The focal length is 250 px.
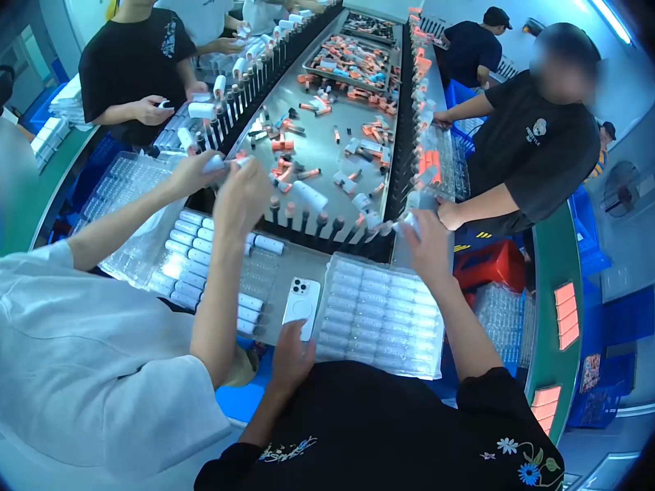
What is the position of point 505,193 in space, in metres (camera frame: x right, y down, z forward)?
(0.539, -0.157, 0.609)

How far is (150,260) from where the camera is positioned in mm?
586

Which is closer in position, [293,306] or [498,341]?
[293,306]

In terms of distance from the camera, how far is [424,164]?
0.854 meters

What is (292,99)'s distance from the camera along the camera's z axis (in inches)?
39.08

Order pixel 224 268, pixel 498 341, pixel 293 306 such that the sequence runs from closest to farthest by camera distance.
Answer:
pixel 224 268 < pixel 293 306 < pixel 498 341

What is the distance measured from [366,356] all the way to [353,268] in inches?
9.09

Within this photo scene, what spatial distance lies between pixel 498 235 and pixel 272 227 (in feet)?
3.114

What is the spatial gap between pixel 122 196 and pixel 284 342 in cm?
61.0

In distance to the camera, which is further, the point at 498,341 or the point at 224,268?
the point at 498,341

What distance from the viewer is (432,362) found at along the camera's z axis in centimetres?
59.2

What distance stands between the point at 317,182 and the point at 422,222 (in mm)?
463

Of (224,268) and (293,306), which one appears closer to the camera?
(224,268)

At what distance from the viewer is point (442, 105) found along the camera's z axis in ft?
4.018

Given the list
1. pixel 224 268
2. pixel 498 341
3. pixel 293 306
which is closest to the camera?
pixel 224 268

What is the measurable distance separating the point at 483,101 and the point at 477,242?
645 millimetres

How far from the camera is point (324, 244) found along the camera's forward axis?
2.297 feet

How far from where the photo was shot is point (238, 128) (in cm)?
79.9

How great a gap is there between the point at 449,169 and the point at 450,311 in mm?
725

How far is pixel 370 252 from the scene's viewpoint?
0.780 m

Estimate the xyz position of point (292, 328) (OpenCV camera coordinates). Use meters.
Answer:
(-0.071, 0.170, 0.495)

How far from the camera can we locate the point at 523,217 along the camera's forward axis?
0.741 metres

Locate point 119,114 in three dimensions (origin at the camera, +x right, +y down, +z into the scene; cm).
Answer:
(-63.9, -41.4, 49.8)
